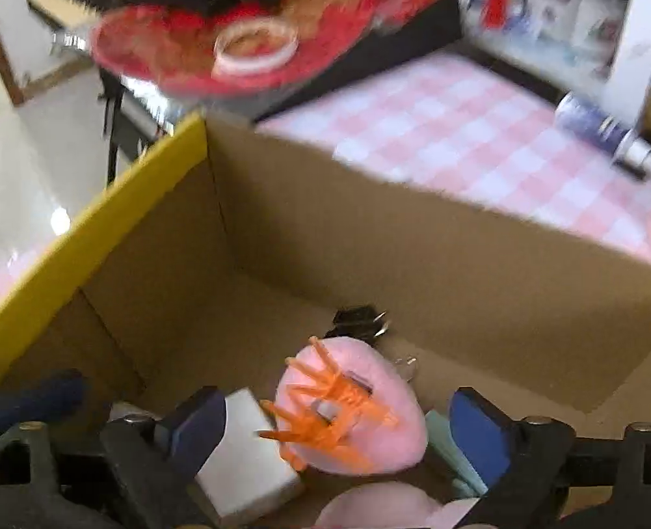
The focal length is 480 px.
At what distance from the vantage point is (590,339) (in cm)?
19.1

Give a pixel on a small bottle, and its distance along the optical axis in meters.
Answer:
(605, 135), 0.372 meters

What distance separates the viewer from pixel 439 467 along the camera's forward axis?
8.62 inches

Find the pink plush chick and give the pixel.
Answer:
(352, 414)

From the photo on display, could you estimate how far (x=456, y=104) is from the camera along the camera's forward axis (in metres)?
0.436

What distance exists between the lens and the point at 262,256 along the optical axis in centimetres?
27.7

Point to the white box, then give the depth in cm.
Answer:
(248, 466), 20.0 cm

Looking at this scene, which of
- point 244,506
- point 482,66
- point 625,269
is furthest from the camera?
point 482,66

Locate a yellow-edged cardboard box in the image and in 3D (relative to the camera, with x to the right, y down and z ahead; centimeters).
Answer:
[132,173], at (-8.3, -4.0, 19.5)

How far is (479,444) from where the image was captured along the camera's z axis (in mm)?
103

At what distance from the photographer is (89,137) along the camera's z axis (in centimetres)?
173.2

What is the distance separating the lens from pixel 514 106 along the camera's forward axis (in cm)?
43.5

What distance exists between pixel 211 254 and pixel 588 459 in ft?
0.763

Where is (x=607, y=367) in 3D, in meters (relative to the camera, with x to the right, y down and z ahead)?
(0.132, 0.047, 0.196)

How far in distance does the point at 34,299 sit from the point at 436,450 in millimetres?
192

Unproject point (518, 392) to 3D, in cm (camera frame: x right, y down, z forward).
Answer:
(10.6, 7.0, 24.7)

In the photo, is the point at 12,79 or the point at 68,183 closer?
the point at 68,183

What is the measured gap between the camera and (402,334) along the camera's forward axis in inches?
10.55

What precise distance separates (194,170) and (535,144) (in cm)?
30.5

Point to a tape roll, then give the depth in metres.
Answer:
(255, 43), 0.438 metres

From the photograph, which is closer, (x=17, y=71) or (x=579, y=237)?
(x=579, y=237)

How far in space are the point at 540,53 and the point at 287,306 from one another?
45.4 centimetres
